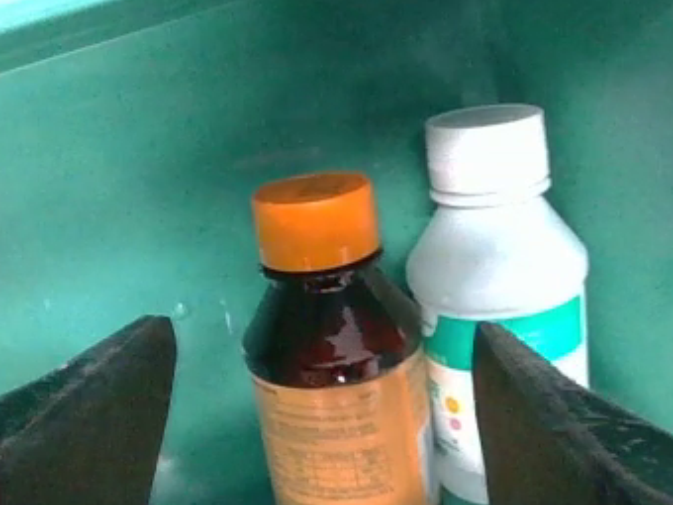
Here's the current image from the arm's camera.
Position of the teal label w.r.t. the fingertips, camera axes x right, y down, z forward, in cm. (4.8, 0.2, 3.7)
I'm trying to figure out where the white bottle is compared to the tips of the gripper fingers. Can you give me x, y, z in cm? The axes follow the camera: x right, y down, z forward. (3.3, -1.6, 3.4)
